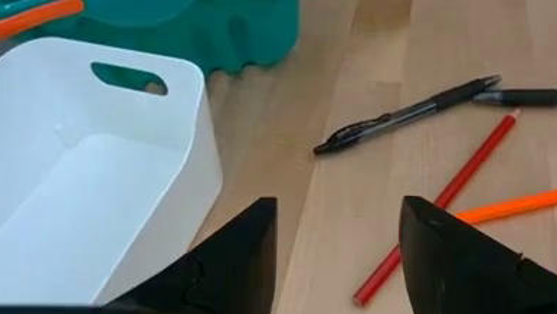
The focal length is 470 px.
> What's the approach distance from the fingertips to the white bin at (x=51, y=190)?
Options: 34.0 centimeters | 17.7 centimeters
17.7 centimeters
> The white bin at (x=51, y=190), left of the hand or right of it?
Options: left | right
left
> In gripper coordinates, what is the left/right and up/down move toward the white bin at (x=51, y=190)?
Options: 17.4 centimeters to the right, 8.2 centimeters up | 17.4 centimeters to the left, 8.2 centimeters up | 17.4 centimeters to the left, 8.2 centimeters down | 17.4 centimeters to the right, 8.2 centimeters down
17.4 centimeters to the left, 8.2 centimeters down
